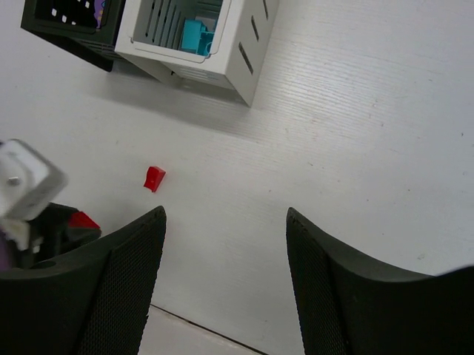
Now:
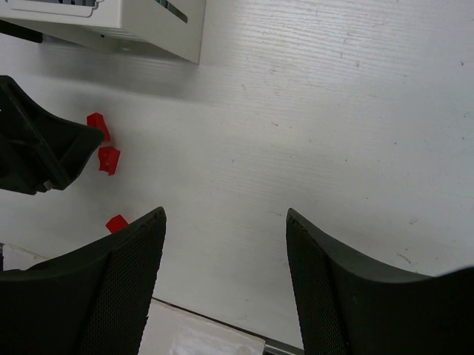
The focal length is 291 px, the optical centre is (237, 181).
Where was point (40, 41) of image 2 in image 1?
[109, 70]
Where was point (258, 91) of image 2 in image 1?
[298, 135]
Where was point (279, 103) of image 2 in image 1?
[315, 147]
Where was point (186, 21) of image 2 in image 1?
[252, 74]
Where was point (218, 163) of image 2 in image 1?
[256, 191]
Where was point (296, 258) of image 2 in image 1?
on the gripper
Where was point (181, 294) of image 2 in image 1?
[201, 312]
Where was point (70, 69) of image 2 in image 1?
[132, 97]
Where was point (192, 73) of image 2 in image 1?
[243, 114]
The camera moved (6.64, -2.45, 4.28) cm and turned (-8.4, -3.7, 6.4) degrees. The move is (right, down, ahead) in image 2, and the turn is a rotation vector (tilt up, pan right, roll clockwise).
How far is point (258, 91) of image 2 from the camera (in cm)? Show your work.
In image 1: (298, 135)
Lens distortion: small
With the camera's turn undone = (298, 135) rotated by (8.4, 3.7, -6.4) degrees = (312, 81)
Shift in x = 312 − 258 = 54 px
Pixels from centre = 312 − 237 = 75 px
Depth = (focal length × move right − pixels from centre × move ahead) / shift = (291 × 6.64 − 75 × 4.28) / 54 = (1932.24 − 321) / 54 = 1611.24 / 54 = 29.8 cm
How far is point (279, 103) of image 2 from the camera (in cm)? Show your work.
In image 1: (315, 147)
Lens distortion: small
With the camera's turn undone = (315, 147) rotated by (8.4, 3.7, -6.4) degrees = (331, 91)
Shift in x = 331 − 279 = 52 px
Pixels from centre = 331 − 237 = 94 px
Depth = (focal length × move right − pixels from centre × move ahead) / shift = (291 × 6.64 − 94 × 4.28) / 52 = (1932.24 − 402.32) / 52 = 1529.92 / 52 = 29.4 cm
